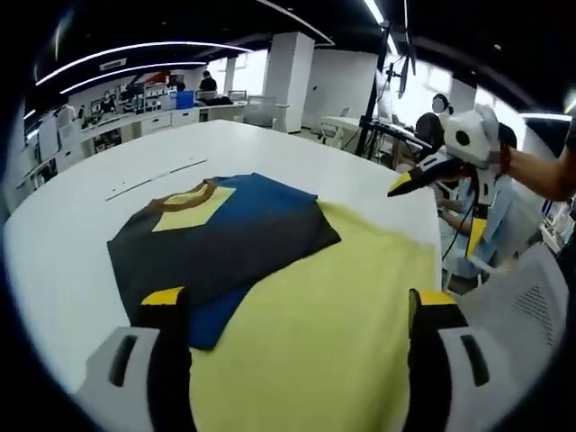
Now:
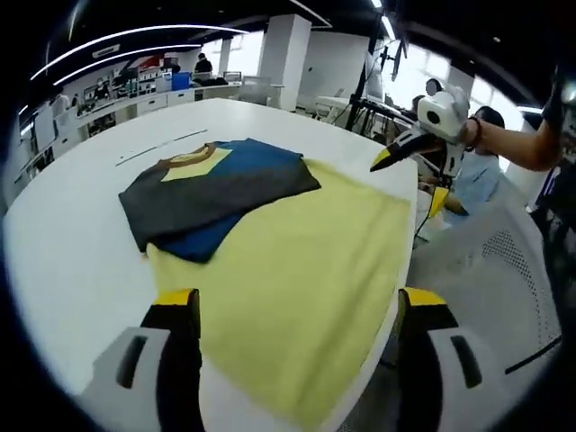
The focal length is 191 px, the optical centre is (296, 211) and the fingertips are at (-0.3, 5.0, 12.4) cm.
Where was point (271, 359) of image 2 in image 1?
out of view
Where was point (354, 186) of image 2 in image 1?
[375, 234]
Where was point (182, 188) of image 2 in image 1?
[176, 243]
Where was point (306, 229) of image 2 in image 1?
[327, 304]
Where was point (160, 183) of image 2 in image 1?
[151, 234]
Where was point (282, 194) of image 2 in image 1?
[296, 255]
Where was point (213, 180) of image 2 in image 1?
[213, 233]
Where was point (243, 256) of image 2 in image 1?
[253, 342]
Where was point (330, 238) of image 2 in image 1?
[355, 313]
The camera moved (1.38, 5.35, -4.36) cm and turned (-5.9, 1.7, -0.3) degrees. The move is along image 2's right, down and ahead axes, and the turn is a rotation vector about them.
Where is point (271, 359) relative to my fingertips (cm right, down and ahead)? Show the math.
In image 1: out of view, so can't triangulate
Estimated depth ≈ 11.3 cm
Right of the camera ≈ -1.9 cm
Down from the camera ≈ 11.4 cm
From the fingertips = (right, down, depth) - fingertips = (-1.9, 11.4, 11.3) - (-0.3, 5.0, 12.4) = (-1.6, 6.4, -1.1) cm
Would closing now pinch that exact spot? no
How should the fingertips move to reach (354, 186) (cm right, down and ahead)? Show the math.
In image 1: (375, 234)
Lens distortion: too large to triangulate
Estimated depth ≈ 33.6 cm
Right of the camera ≈ 10.5 cm
Down from the camera ≈ -4.6 cm
From the fingertips = (right, down, depth) - fingertips = (10.5, -4.6, 33.6) - (-0.3, 5.0, 12.4) = (10.8, -9.6, 21.2) cm
Would closing now pinch that exact spot? no
